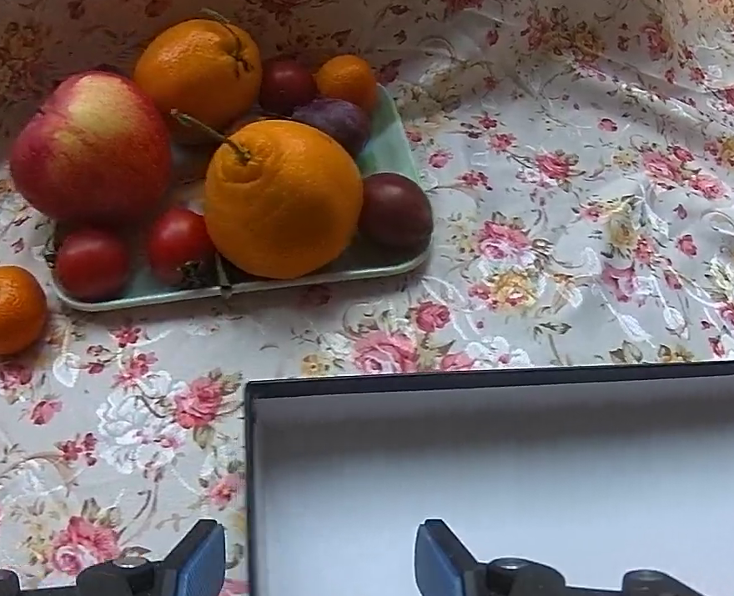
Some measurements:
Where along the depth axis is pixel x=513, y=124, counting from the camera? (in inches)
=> 14.6in or so.
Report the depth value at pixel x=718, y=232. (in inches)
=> Roughly 12.8in from the viewpoint.
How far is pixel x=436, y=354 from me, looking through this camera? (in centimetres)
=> Approximately 27.2cm.
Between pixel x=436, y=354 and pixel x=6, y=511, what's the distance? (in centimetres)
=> ~19.8cm
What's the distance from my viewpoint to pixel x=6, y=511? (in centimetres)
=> Close to 21.4cm.
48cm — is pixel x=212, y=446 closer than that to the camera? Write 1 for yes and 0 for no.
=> 1
